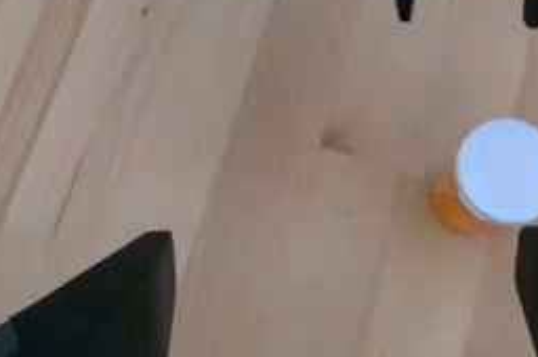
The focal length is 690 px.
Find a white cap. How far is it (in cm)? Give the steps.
Position in the image: (507, 166)
Endpoints: (509, 118), (509, 223)
Apparent size = 223 - 118 = 105 px
Actual size: about 4.5 cm
Depth = focal length * actual size / apparent size = 690 * 4.5 / 105 = 29.6 cm
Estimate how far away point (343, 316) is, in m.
0.336
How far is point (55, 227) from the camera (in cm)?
34.4
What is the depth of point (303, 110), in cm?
36.1
